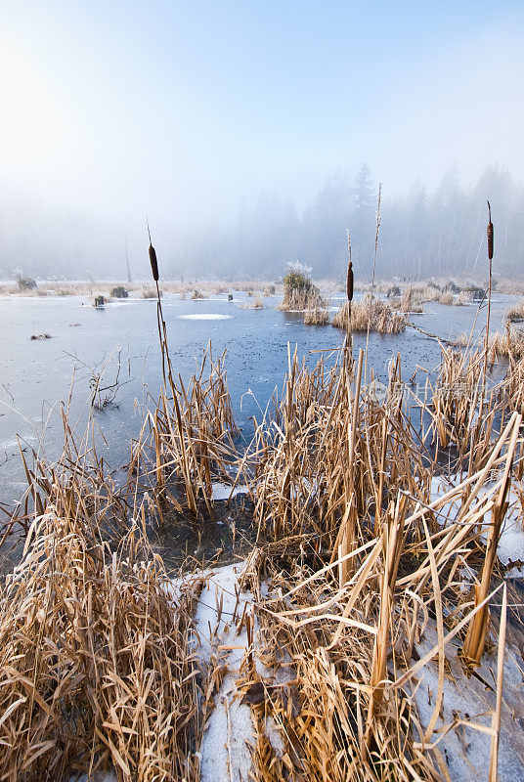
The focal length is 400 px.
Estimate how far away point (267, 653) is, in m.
1.558
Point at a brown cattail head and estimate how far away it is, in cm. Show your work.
Position in the image: (490, 235)
Endpoints: (488, 201), (490, 260)
Size in the image = sqrt((490 - 488)^2 + (260 - 201)^2) = 59 px
Physical size: about 23.0 cm
Depth = focal length * physical size / size in the image = 400 * 23.0 / 59 = 155.9 cm
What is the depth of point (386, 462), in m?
1.834
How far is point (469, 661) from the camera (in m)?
1.520
